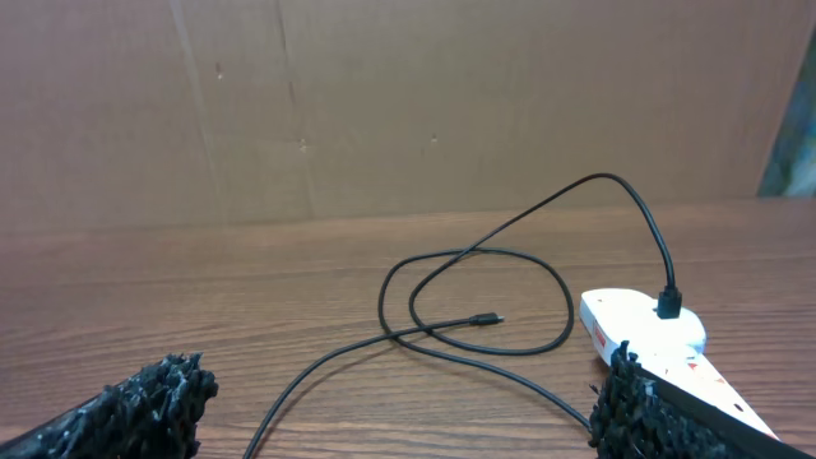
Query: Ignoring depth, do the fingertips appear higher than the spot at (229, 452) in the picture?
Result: Yes
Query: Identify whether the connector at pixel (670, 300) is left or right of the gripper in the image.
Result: Right
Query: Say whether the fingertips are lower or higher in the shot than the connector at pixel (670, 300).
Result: Lower
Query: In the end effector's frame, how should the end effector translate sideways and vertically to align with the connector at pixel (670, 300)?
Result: Right by 0.185 metres and down by 0.095 metres
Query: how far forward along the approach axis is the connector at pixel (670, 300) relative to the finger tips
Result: 0.170 metres
